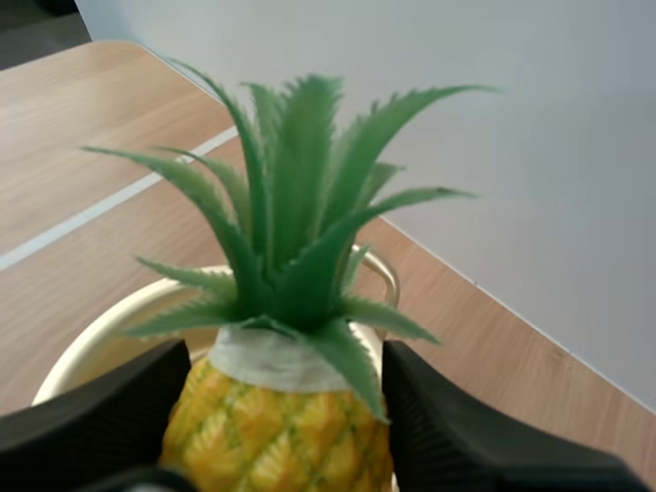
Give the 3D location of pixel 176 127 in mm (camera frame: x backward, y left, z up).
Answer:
(-382, 149, 119)

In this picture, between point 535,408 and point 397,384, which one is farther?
point 535,408

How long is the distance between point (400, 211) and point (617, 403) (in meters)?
0.206

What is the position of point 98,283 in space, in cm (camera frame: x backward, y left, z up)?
(-27.9, 16.4, -2.4)

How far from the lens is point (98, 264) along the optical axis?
288 millimetres

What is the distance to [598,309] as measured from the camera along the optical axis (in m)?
0.251

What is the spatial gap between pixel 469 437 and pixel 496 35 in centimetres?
19.7

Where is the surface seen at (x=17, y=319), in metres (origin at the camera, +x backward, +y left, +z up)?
(-0.258, 0.205, -0.045)

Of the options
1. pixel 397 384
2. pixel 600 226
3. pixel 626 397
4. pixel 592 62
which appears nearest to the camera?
pixel 397 384

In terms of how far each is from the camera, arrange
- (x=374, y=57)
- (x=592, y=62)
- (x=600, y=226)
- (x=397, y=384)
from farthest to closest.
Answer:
(x=374, y=57), (x=600, y=226), (x=592, y=62), (x=397, y=384)

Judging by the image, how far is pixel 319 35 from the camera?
0.897ft

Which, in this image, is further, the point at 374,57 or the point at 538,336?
the point at 538,336

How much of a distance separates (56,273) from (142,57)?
0.284m

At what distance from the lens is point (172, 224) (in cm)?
31.6

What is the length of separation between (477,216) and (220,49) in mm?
273

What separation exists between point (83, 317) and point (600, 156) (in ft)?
1.052

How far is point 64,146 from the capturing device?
35.0cm

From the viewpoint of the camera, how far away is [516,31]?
187 millimetres

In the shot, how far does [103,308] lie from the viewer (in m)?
0.270

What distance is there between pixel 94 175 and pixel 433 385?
34.6cm

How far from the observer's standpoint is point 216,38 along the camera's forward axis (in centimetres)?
35.7

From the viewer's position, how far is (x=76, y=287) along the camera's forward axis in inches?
10.85

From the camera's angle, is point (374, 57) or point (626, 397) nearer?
point (374, 57)
